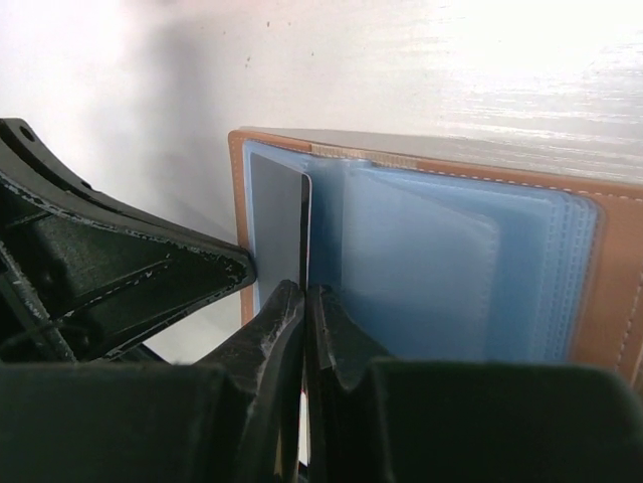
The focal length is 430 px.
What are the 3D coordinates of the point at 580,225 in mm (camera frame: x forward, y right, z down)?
(103, 61, -4)

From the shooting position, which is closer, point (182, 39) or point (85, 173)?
point (182, 39)

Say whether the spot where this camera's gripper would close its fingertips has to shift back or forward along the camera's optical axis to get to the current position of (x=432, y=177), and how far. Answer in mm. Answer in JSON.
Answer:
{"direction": "back", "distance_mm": 23}

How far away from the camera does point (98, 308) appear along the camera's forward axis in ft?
0.56

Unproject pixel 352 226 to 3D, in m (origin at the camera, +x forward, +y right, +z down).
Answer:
(0.145, 0.010, -0.005)

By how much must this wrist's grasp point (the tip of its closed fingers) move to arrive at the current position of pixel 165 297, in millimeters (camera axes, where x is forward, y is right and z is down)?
(29, -59, 5)

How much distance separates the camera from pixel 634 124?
98 mm

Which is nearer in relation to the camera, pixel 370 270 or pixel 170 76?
pixel 370 270

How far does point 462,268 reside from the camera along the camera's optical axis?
0.12 meters

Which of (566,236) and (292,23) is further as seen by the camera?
(292,23)

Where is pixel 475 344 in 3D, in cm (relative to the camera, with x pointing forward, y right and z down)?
(12.5, 4.4, 3.0)

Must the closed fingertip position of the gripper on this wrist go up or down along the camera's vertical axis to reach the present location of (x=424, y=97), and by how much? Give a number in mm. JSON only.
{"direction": "up", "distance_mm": 61}

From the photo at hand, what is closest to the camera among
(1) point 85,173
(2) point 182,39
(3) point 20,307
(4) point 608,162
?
(4) point 608,162

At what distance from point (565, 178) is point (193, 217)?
0.605ft

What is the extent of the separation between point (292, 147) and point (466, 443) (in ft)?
0.49

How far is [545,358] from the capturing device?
11.5 cm

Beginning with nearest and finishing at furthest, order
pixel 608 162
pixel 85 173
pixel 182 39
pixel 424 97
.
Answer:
pixel 608 162 → pixel 424 97 → pixel 182 39 → pixel 85 173

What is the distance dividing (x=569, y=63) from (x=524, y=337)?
0.07 metres

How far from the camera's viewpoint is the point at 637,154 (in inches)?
3.90

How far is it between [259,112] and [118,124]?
0.14 meters

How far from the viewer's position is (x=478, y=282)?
121mm

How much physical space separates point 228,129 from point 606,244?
154 mm

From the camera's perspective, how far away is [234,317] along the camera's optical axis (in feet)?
0.77

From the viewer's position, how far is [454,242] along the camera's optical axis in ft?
0.40

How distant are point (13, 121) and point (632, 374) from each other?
23.2 cm

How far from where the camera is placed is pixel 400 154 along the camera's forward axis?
0.14m

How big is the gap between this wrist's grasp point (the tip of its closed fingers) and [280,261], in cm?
2.7
